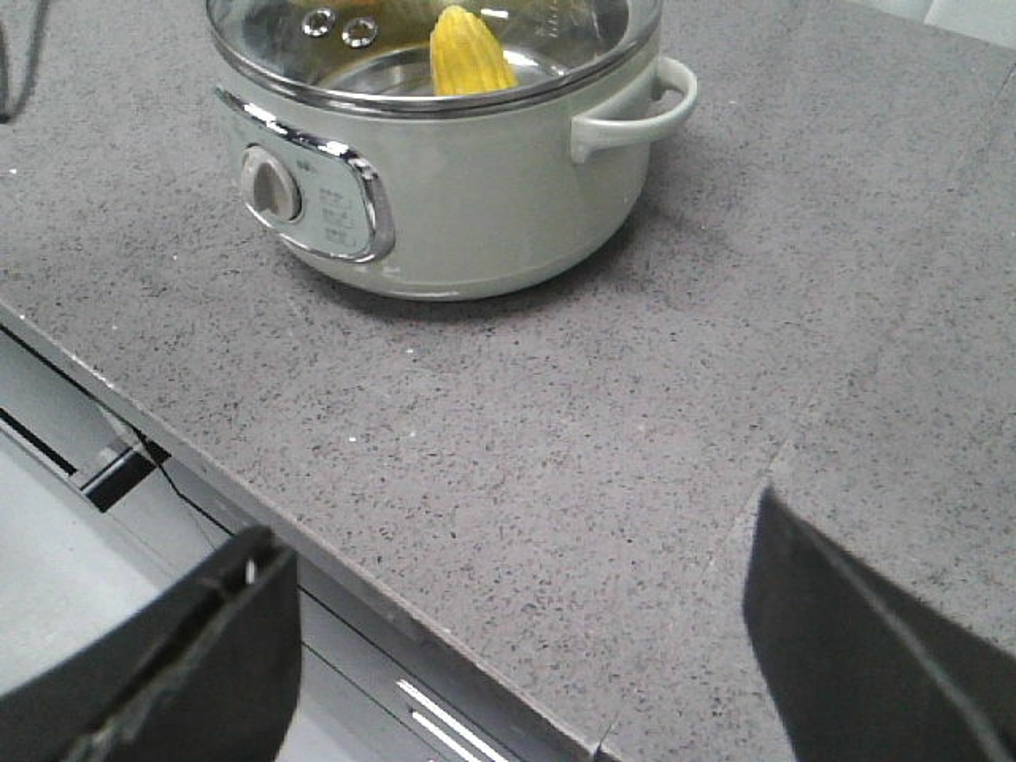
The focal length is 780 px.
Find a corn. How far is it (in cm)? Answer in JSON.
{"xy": [467, 54], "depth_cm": 45.0}
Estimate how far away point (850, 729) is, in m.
0.086
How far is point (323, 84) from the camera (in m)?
0.495
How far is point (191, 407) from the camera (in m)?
0.410
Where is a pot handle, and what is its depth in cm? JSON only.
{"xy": [594, 130], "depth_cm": 35.9}
